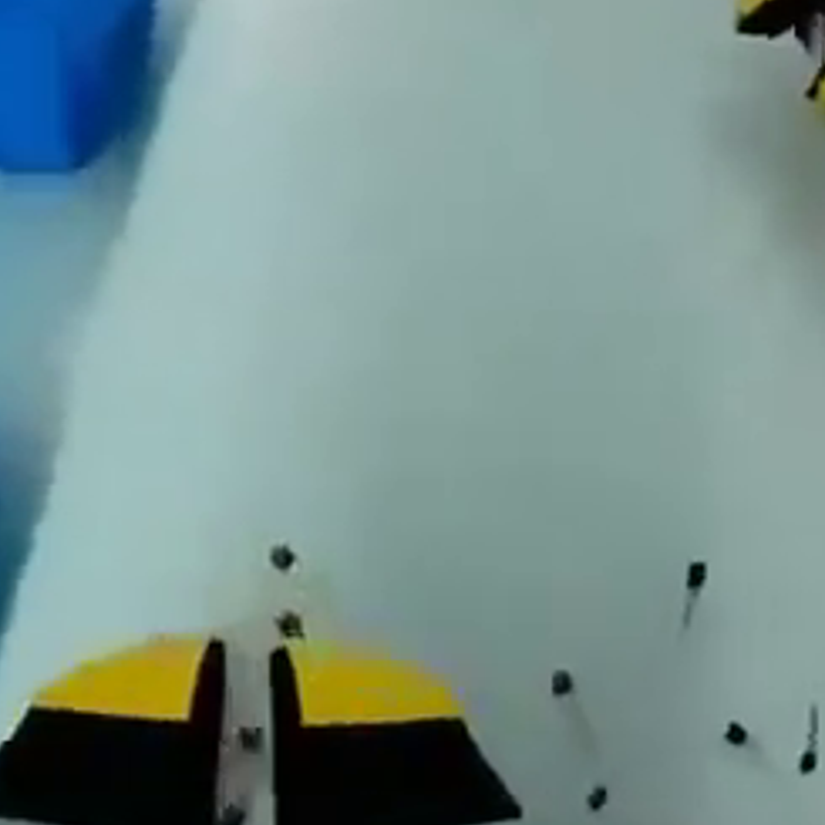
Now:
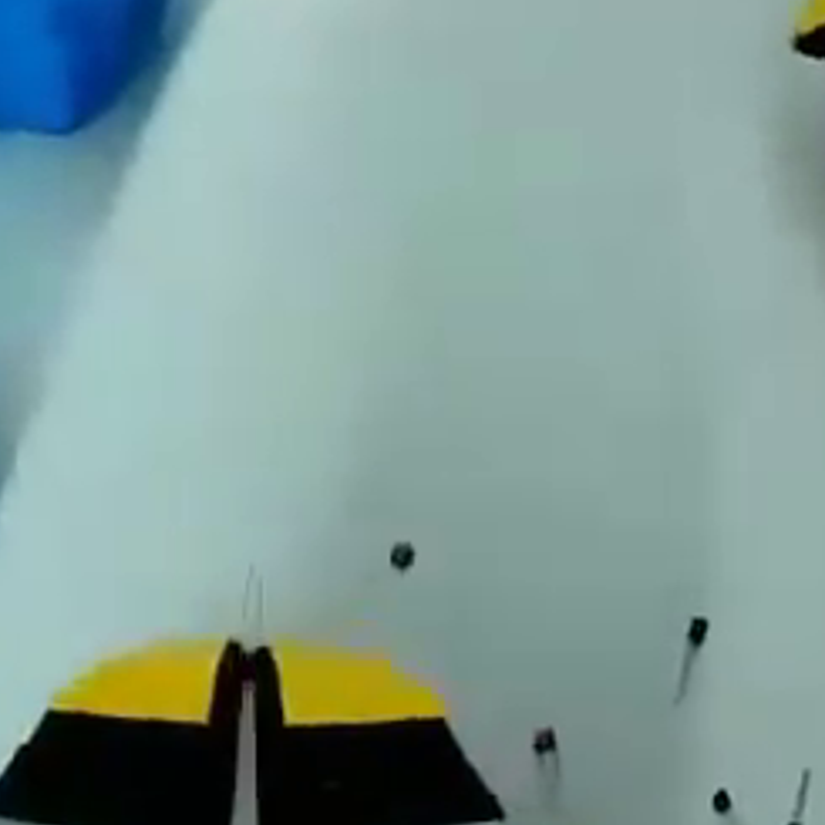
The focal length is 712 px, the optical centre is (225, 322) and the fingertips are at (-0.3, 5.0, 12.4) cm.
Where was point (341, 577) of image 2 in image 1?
[359, 556]
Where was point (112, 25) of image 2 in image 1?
[101, 66]
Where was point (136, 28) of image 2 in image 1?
[124, 67]
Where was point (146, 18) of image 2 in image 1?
[133, 57]
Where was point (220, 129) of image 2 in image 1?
[211, 154]
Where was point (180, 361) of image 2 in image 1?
[196, 370]
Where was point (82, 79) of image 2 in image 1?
[80, 119]
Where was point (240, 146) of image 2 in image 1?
[231, 168]
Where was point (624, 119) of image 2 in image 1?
[582, 115]
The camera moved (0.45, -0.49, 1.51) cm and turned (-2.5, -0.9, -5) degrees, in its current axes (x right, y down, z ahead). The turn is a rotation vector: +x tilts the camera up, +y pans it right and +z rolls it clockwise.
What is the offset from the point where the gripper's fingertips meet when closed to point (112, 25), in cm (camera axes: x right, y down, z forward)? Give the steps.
In image 1: (101, 66)
Lens distortion: too large to triangulate
Depth ≈ 17.3 cm
Right of the camera ≈ -3.0 cm
Down from the camera ≈ -7.8 cm
Offset = (right, down, depth) − fingertips = (-3.0, -7.8, 17.3) − (-0.3, 5.0, 12.4) = (-2.7, -12.8, 4.9) cm
Between the fingers? no
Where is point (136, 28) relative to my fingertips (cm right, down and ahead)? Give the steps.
In image 1: (124, 67)
Lens distortion: too large to triangulate
Depth ≈ 19.2 cm
Right of the camera ≈ -2.6 cm
Down from the camera ≈ -8.5 cm
Offset = (right, down, depth) − fingertips = (-2.6, -8.5, 19.2) − (-0.3, 5.0, 12.4) = (-2.3, -13.5, 6.8) cm
Between the fingers? no
